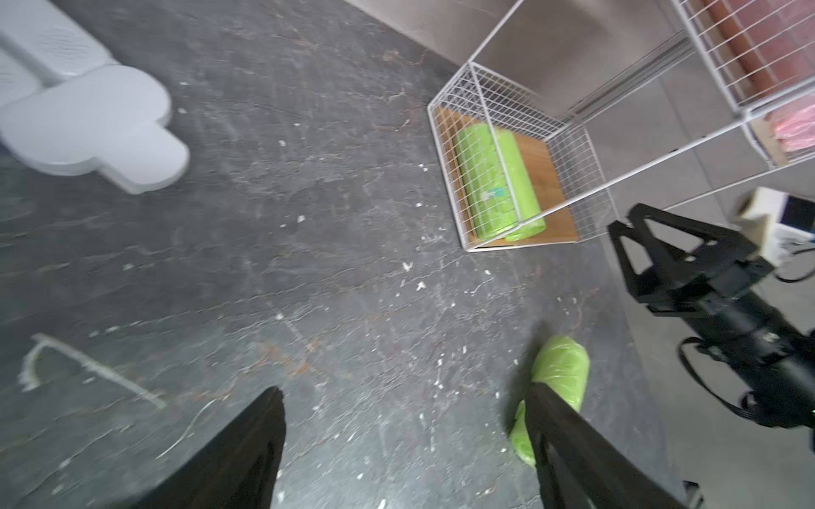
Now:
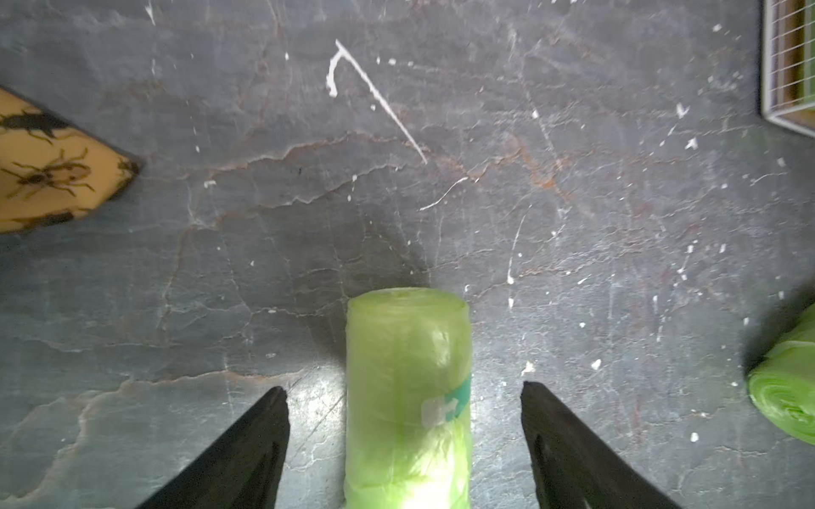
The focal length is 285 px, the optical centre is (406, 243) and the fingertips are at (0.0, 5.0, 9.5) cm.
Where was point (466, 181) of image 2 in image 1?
[213, 403]
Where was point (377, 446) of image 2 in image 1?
out of view
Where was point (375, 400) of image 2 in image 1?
out of view
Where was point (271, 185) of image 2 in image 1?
out of view
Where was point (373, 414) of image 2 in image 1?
out of view
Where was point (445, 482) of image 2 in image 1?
out of view
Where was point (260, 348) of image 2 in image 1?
out of view
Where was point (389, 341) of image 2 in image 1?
out of view
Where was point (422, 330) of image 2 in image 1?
out of view
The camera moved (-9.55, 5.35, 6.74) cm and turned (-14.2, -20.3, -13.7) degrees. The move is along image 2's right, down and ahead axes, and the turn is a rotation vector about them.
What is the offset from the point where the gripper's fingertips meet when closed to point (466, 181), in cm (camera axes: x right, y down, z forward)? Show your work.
Same point in image 1: (213, 403)
Lens distortion: small
Corrected for the turn = (213, 403) rotated by (14.2, 20.3, 13.7) degrees = (327, 276)
Disparity in x = 327 - 466 = -139 px
Pixels from centre = 327 - 406 = -79 px
Depth = (focal length * move right - pixels from centre * move ahead) / disparity = (285 * (-9.55) - (-79) * 6.74) / (-139) = (-2721.75 - (-532.46)) / (-139) = -2189.29 / (-139) = 15.8 cm
Right of the camera ~ 3.3 cm
Down from the camera ~ -3.2 cm
Offset = (right, down, depth) - fingertips = (3.3, -3.2, 15.8) - (0.0, 5.0, 9.5) = (3.3, -8.2, 6.3) cm
Is that point where the fingertips would close? no
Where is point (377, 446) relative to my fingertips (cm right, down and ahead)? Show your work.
Same point in image 1: out of view, so can't triangulate
Estimated depth ~ 9.9 cm
Right of the camera ~ -1.0 cm
Down from the camera ~ 6.6 cm
Offset = (right, down, depth) - fingertips = (-1.0, 6.6, 9.9) - (0.0, 5.0, 9.5) = (-1.0, 1.6, 0.4) cm
Is that point where the fingertips would close? maybe
